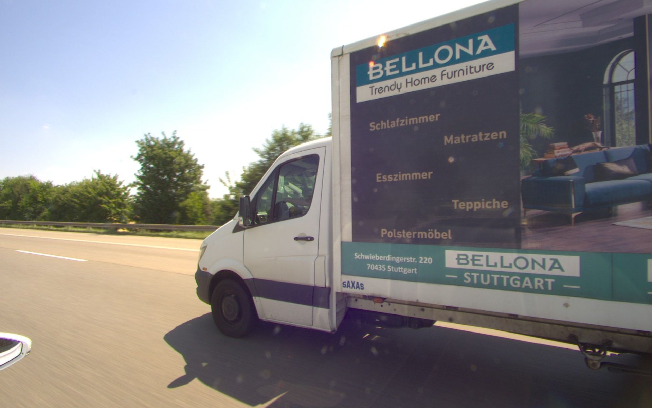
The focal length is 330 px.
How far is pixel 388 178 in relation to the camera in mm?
2935

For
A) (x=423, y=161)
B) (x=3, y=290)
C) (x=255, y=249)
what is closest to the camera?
(x=423, y=161)

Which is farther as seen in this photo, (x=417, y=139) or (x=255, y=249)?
(x=255, y=249)

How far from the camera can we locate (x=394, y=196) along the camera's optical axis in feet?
9.93

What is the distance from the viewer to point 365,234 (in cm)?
314

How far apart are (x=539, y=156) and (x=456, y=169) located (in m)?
0.54

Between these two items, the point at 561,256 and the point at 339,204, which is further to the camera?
the point at 339,204

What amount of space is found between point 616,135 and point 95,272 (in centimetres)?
1040

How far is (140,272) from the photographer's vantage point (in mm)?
8460

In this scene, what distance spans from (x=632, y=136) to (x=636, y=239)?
1.98 ft

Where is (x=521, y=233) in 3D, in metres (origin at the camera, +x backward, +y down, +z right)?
(-2.34, 0.15, 1.37)

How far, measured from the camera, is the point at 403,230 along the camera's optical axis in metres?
2.97

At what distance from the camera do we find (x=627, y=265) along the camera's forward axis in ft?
6.73

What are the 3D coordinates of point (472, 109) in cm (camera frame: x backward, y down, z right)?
(-250, -73, 110)

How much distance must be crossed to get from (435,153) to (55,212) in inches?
1847

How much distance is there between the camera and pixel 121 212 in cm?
3270

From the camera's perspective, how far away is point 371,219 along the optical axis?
312cm

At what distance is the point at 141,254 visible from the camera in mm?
12485

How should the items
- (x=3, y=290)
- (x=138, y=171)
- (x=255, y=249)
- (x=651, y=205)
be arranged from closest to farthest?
(x=651, y=205) < (x=255, y=249) < (x=3, y=290) < (x=138, y=171)

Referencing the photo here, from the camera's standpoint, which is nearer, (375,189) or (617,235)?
(617,235)

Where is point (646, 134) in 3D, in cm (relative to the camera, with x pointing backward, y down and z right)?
(-204, -44, 195)

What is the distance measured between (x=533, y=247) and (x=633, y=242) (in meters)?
0.52

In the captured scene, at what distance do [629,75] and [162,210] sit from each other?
28.9 metres
